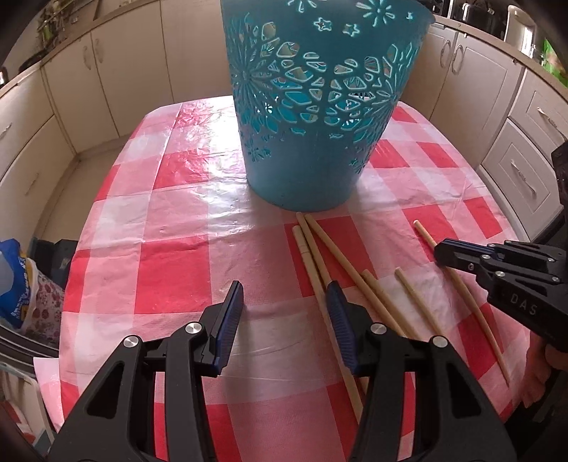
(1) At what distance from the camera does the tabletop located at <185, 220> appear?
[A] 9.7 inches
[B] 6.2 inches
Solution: B
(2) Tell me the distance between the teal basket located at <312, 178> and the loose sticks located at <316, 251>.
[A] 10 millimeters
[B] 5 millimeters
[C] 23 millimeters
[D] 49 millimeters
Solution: D
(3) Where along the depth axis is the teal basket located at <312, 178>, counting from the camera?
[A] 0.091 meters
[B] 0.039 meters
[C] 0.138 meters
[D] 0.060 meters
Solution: C
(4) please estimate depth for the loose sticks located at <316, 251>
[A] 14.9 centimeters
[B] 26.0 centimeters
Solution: A
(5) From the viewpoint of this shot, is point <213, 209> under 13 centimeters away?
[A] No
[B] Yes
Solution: A
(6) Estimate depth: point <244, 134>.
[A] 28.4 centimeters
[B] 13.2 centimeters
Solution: B
